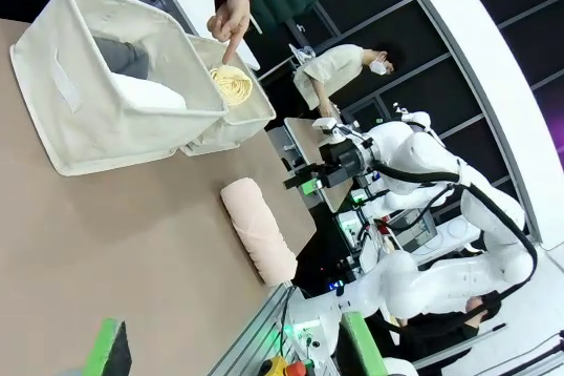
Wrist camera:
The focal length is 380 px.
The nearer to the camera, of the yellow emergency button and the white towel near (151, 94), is the white towel.
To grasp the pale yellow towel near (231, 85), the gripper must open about 0.055 m.
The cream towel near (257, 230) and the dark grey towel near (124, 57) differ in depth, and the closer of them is the dark grey towel.
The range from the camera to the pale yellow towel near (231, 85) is 0.652 m.
